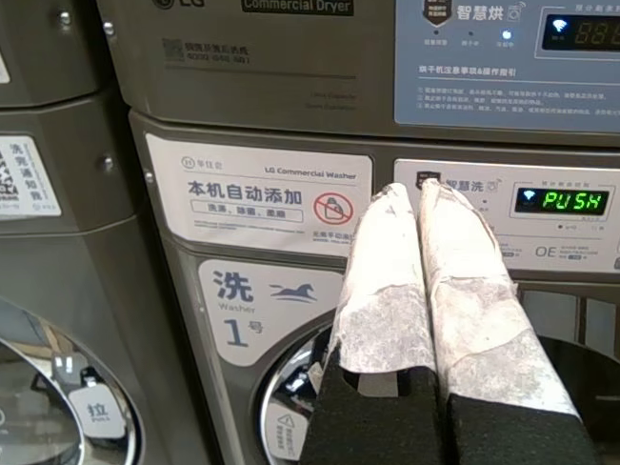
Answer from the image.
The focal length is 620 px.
The camera's distance to the point at x=334, y=90 comes out to 46.2 centimeters.
In camera coordinates, the point at x=478, y=145 has a depth of 47.0 centimeters.
Looking at the point at x=91, y=10 and the point at x=18, y=352, the camera sits closer to the point at x=91, y=10.
Between the point at x=478, y=145 and the point at x=334, y=90, the distance is 11.7 centimeters.
The depth of the point at x=86, y=278 is 67.8 centimeters.
The distance from the camera to the point at x=182, y=422 is 86.4 centimeters.
Measured from the camera, the point at x=230, y=204 is 55.5 centimeters away.
